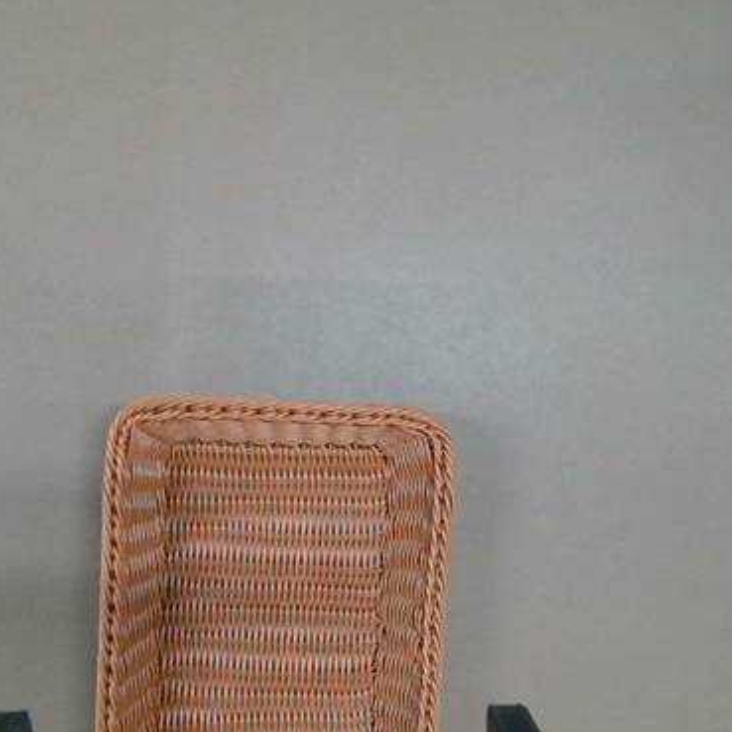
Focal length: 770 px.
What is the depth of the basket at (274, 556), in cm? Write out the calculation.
Actual span ≈ 24.3 cm
Opposite edges: (101, 629), (440, 644)
Apparent span = sqrt((440 - 101)^2 + (644 - 629)^2) = 339 px
Distance = focal length * actual span / apparent span = 770 * 24.3 / 339 = 55.2 cm
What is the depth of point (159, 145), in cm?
58.1
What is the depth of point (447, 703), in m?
0.614
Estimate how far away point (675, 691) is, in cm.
62.2
